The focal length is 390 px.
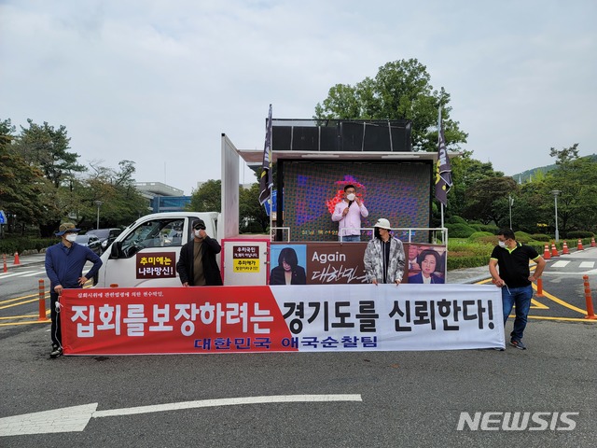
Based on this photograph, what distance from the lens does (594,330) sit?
7020 mm

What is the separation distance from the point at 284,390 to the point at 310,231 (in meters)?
5.87

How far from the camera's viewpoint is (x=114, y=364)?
522 centimetres

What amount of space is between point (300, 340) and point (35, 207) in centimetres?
2942

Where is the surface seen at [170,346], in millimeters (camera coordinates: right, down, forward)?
(-1811, 1732, 5527)

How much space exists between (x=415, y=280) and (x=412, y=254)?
0.49 m

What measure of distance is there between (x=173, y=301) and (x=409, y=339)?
3.45m

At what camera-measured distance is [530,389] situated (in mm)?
4273

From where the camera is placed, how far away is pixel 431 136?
32.8 meters

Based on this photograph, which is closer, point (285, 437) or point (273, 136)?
point (285, 437)

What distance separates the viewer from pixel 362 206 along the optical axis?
8578mm

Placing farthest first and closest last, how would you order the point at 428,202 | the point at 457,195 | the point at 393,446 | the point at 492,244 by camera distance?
the point at 457,195 → the point at 492,244 → the point at 428,202 → the point at 393,446

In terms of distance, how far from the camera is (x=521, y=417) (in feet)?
11.9

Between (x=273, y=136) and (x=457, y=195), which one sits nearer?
(x=273, y=136)

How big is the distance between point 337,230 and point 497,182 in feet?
157

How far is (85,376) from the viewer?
4.77 meters

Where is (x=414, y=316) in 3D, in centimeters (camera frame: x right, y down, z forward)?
(169, 135, 569)

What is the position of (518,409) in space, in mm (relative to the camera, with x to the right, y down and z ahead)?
(2133, 1798, 3801)

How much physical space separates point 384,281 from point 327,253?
4.74 feet

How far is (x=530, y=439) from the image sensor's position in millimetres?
3264

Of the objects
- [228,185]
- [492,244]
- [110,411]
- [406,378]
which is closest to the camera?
[110,411]

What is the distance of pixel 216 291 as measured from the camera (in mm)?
5629

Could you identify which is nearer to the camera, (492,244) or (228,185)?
(228,185)
